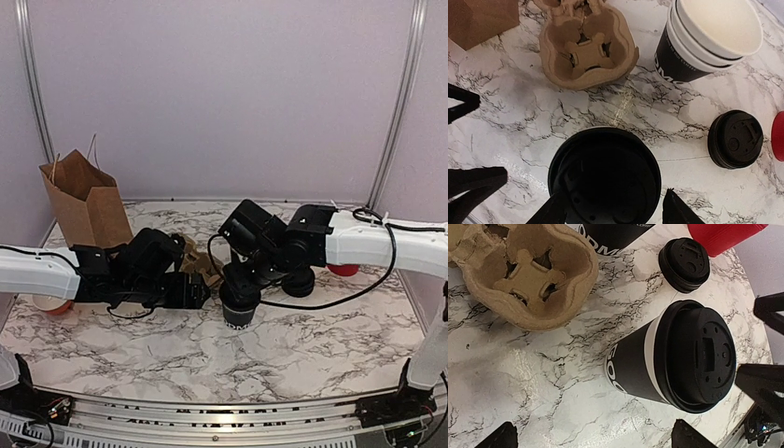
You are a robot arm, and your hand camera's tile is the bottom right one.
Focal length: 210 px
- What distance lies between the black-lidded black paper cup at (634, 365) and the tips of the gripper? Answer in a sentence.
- From the end effector fingertips to the black-lidded black paper cup at (634, 365) it is 73 millimeters.
